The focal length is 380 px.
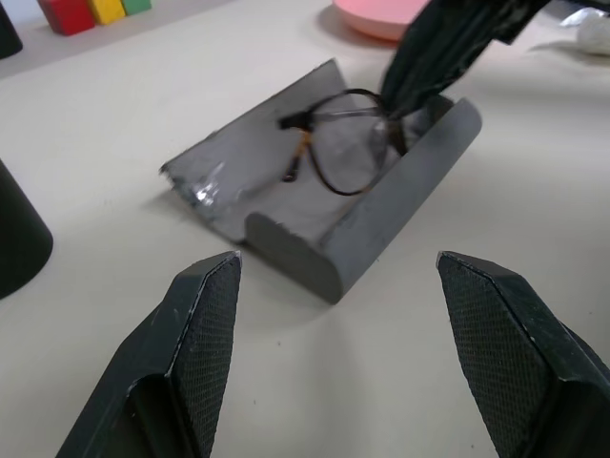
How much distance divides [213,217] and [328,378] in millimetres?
109

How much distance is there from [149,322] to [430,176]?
6.85 inches

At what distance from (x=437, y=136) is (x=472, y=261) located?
0.437ft

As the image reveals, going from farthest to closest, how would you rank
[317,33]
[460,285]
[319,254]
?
[317,33] → [319,254] → [460,285]

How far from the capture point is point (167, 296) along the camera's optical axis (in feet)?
0.24

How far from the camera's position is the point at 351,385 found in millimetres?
146

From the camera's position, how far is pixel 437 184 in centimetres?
21.0

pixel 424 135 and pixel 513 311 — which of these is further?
pixel 424 135

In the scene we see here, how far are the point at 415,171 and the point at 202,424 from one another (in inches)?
6.39

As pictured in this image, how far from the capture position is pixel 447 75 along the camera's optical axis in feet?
0.56

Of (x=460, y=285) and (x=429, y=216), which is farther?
(x=429, y=216)

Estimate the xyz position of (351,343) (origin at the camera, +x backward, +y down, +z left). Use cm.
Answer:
(-16.0, 4.8, -2.0)

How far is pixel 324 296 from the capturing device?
0.570 feet

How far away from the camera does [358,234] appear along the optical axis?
16.8 centimetres

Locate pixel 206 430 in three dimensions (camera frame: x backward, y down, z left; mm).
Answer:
(-70, 37, 18)

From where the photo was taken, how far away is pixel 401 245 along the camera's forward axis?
0.651 feet

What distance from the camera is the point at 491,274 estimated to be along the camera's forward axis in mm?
79

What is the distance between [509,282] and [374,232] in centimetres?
10.1

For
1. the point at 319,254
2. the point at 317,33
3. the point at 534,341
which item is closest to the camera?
the point at 534,341

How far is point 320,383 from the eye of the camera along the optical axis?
0.15m

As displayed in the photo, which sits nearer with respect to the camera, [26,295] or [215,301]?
[215,301]

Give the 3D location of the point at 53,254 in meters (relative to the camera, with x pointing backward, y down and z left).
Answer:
(-0.216, 0.013, 0.146)

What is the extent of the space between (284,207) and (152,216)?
0.08 m
